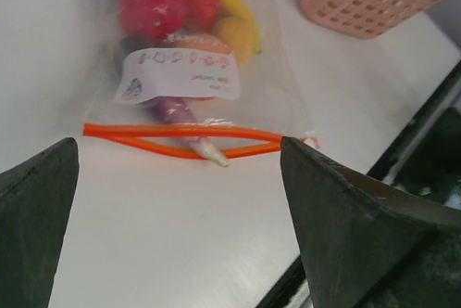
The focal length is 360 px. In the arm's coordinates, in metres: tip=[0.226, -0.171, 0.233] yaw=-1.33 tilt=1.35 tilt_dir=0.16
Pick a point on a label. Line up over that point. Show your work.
Label: at (155, 72)
Spot straight below the gripper: (104, 221)
Offset right in the image ≈ 0.026 m
Offset up in the image ≈ 0.124 m
Image right, in the arm's axes = (cos(yaw), sin(yaw)) = (cos(-1.33), sin(-1.33)) = (0.238, -0.971)
Image up, in the arm's axes = (-sin(yaw), cos(yaw)) = (0.971, 0.238)
Move = offset right * image right + offset up * image up = 0.026 * (0.238, -0.971) + 0.124 * (0.971, 0.238) = (0.127, 0.004) m
Target = tip + move = (0.226, -0.171) + (0.127, 0.004) = (0.353, -0.167) m
Length of the move = sqrt(0.127^2 + 0.004^2) = 0.127 m
Lined up before moving (within 0.02 m)? 0.127 >= 0.02, so no
